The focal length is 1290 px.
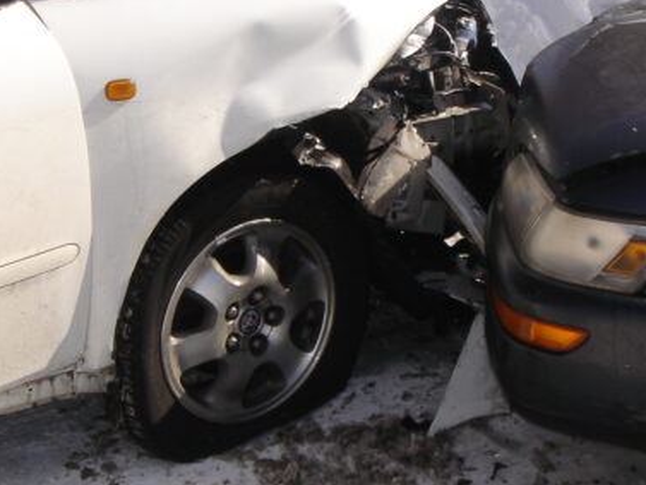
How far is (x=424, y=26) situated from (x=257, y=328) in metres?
0.94

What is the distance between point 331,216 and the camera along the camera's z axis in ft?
10.7

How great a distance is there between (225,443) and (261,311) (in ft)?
1.15

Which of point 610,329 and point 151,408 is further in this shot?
point 151,408

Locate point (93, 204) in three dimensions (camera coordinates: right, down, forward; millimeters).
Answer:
(-498, -82, 2820)

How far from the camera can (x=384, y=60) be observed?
10.6ft

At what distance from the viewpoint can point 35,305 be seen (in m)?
2.83

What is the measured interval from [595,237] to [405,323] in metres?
1.42

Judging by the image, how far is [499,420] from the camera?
134 inches

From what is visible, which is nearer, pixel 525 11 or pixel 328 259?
pixel 328 259

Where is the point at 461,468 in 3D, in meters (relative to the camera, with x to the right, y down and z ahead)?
(0.35, 0.56, 3.23)

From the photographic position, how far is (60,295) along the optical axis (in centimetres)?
287

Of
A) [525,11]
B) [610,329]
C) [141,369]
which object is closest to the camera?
[610,329]

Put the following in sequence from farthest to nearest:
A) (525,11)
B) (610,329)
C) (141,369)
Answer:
(525,11) → (141,369) → (610,329)

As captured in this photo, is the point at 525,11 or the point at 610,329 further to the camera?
the point at 525,11

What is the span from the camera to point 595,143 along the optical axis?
105 inches

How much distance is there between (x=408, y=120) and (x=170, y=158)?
83 centimetres

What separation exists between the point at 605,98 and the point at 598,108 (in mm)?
50

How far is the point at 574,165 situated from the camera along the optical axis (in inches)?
105

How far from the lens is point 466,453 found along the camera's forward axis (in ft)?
10.8

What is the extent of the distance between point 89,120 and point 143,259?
15.4 inches

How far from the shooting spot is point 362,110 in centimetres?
338

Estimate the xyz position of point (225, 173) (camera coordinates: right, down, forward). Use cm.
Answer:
(-23, -16, 308)
